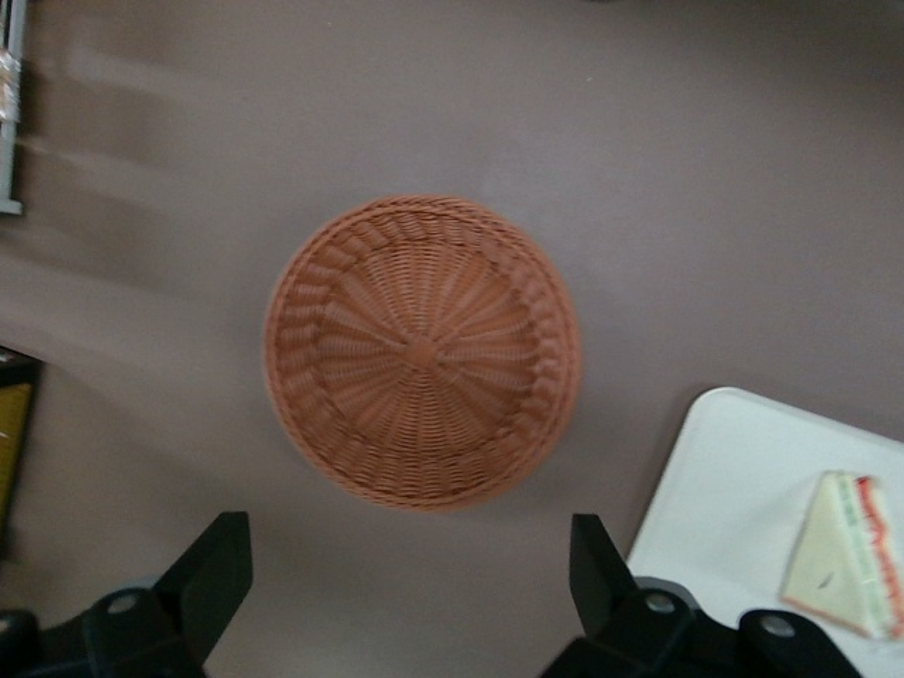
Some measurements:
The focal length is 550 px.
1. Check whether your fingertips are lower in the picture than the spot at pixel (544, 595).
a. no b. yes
a
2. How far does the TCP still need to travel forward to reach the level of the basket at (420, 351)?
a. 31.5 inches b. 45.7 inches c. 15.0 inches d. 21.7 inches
c
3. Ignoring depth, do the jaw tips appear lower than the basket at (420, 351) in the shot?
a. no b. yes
b
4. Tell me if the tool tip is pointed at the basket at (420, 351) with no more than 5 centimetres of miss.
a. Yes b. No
a
